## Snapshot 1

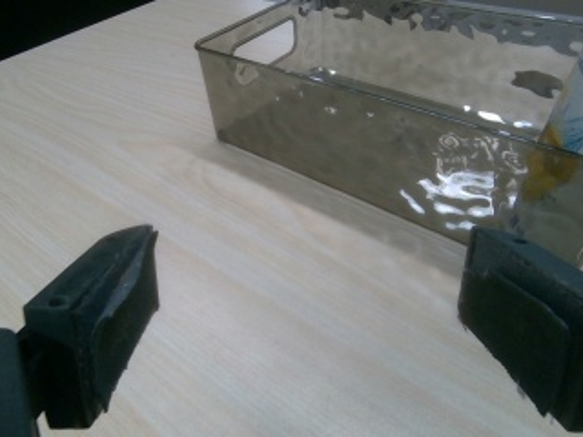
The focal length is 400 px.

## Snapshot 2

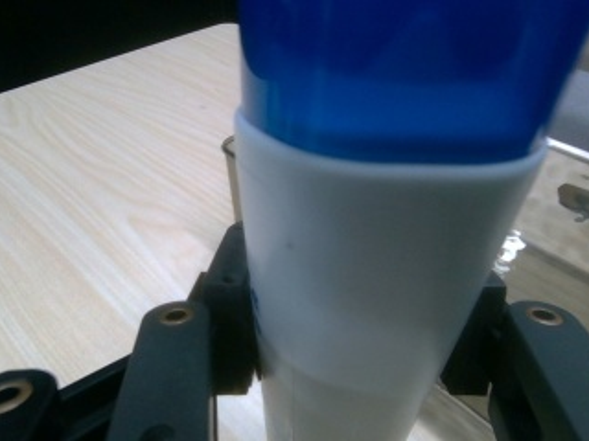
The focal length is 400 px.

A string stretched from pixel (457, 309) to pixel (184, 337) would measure 4.3 centimeters.
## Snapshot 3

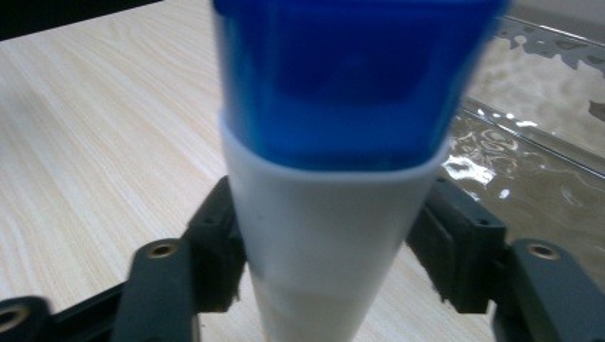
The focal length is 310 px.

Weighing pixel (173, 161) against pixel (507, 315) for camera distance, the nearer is pixel (507, 315).
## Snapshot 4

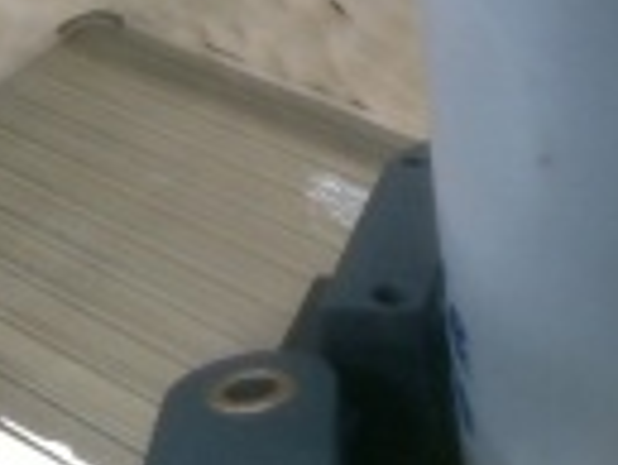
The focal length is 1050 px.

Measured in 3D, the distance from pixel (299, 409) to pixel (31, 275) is 20.0 centimeters.
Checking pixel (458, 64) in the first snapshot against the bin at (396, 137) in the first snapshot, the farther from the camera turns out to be pixel (458, 64) in the first snapshot.
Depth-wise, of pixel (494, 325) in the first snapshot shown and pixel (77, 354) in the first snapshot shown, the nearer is pixel (77, 354) in the first snapshot shown.
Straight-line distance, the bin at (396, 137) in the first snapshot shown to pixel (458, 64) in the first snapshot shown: 15.6 centimeters.
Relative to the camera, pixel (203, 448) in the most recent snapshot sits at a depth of 6.8 centimeters.
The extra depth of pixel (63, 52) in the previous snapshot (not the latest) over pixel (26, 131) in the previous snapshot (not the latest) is 9.0 centimeters.
